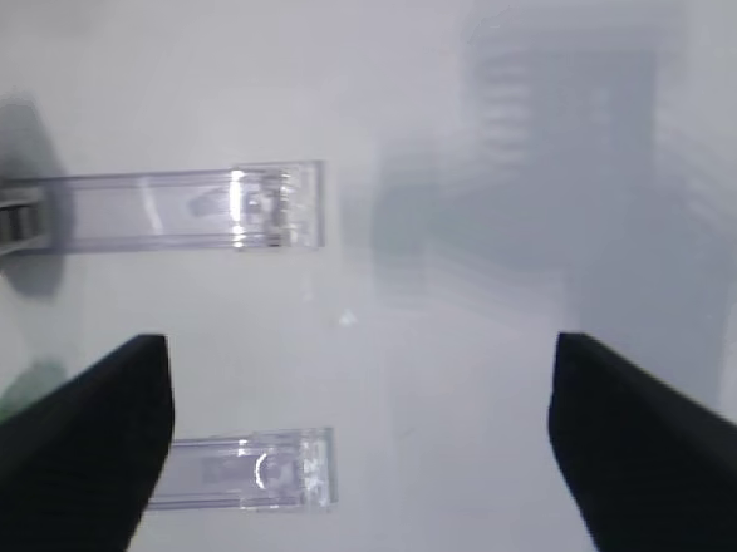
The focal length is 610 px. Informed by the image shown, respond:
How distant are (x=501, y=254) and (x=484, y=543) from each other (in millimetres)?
141

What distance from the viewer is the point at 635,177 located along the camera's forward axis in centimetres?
25.7

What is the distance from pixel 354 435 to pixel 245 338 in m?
0.07

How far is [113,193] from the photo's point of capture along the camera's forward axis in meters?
0.27

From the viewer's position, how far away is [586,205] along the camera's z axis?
260 millimetres

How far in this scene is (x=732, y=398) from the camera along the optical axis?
0.28 m

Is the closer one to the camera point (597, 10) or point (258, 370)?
point (597, 10)

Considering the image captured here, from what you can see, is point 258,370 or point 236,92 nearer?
point 236,92

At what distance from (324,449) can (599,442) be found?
0.669 ft

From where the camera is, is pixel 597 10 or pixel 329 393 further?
pixel 329 393

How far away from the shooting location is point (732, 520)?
69 mm

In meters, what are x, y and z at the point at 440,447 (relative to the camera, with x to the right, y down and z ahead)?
(0.033, 0.079, 0.289)

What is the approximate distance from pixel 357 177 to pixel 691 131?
0.453ft

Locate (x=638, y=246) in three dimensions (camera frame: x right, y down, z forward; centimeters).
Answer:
(11.5, -1.3, 26.4)

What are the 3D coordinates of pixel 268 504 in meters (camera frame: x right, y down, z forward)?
(-0.048, 0.109, 0.298)

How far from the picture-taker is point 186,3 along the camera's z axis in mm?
245

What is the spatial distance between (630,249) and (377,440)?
0.465 feet

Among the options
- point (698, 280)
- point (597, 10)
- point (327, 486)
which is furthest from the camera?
point (327, 486)

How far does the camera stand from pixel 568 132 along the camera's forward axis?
0.830ft

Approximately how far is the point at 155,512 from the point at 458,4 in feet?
0.88

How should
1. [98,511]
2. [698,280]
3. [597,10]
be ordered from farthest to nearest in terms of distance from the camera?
[698,280] → [597,10] → [98,511]

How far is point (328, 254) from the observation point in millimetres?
268

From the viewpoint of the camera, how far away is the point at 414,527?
0.30m
